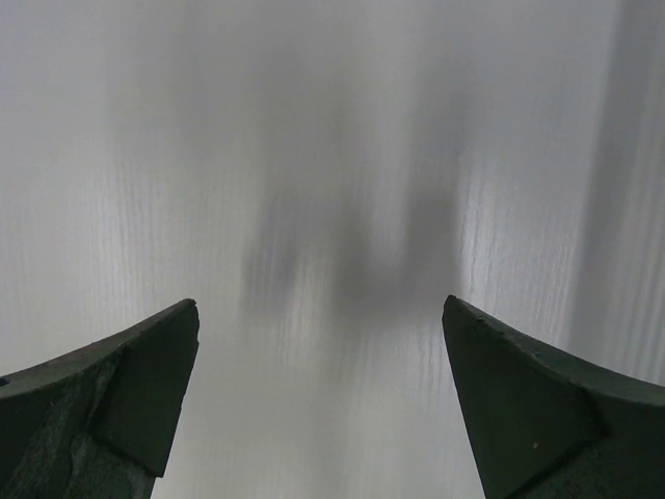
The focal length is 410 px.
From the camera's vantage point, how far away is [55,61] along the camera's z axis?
0.571 feet

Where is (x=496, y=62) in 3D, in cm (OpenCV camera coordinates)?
(6.4, -7.5, 15.8)

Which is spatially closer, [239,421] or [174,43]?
[174,43]

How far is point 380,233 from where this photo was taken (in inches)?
6.90

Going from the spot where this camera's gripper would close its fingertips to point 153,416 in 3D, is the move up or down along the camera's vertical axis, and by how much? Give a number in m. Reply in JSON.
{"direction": "down", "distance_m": 0.024}

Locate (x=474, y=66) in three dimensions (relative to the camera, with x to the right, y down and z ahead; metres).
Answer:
(0.056, -0.074, 0.160)

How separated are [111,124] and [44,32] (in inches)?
1.83

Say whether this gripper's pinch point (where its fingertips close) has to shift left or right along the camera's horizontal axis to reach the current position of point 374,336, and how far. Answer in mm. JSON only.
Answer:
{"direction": "right", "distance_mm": 23}

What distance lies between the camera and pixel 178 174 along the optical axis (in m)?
0.18

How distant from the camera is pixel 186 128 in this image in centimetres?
17.4

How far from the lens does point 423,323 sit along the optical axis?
7.14 inches

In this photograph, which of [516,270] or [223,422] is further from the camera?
[223,422]

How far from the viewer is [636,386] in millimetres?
77

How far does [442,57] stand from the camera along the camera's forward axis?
0.16 meters

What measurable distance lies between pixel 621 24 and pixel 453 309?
12.6 cm

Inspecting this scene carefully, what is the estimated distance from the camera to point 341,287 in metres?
0.18

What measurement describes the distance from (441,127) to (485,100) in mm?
20

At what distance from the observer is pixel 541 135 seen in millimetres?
162

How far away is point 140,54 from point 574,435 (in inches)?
7.75

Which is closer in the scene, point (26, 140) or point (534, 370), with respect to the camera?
point (534, 370)

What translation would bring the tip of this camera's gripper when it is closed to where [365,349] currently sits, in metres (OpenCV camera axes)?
(0.019, 0.024, 0.037)

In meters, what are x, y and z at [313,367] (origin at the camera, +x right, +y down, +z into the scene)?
(-0.009, 0.053, 0.190)

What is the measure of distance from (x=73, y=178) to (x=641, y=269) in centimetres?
25.0

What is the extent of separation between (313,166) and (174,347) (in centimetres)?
9.1

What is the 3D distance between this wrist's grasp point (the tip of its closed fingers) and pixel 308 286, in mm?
35

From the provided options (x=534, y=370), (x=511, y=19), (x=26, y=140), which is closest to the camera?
(x=534, y=370)

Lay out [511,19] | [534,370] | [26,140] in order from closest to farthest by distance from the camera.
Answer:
1. [534,370]
2. [511,19]
3. [26,140]
